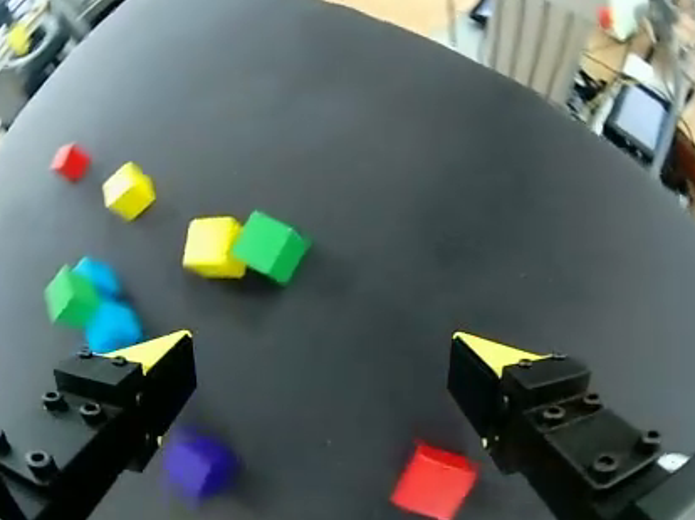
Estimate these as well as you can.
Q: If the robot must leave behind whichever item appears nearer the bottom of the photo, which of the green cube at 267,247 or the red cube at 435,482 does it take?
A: the green cube
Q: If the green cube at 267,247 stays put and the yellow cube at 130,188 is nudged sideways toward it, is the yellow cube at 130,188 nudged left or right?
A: right
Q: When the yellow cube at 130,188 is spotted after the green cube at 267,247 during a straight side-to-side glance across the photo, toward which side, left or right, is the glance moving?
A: left
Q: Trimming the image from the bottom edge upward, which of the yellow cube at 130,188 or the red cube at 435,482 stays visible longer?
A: the yellow cube
